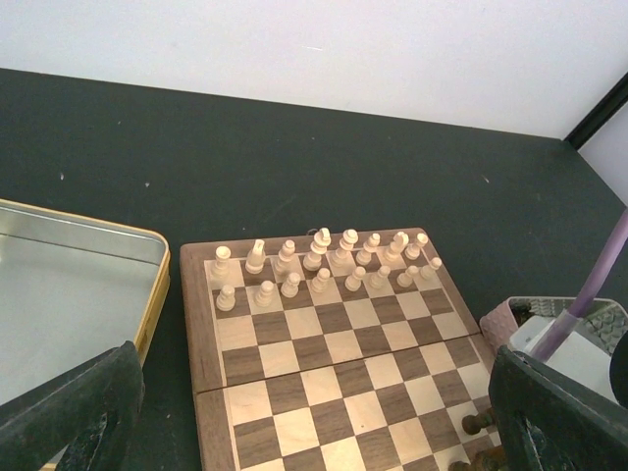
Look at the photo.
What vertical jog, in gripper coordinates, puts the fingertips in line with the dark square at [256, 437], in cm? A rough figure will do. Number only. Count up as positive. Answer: -18
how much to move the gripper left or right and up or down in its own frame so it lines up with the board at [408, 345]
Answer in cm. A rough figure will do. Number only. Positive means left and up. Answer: [-9, -18]
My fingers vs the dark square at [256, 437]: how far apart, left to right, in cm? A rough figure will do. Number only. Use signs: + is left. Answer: +5
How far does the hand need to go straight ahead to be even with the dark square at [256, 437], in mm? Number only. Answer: 120
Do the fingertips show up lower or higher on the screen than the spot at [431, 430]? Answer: higher
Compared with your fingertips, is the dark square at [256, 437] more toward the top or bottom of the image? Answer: bottom
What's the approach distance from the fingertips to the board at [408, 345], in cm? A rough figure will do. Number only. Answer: 22
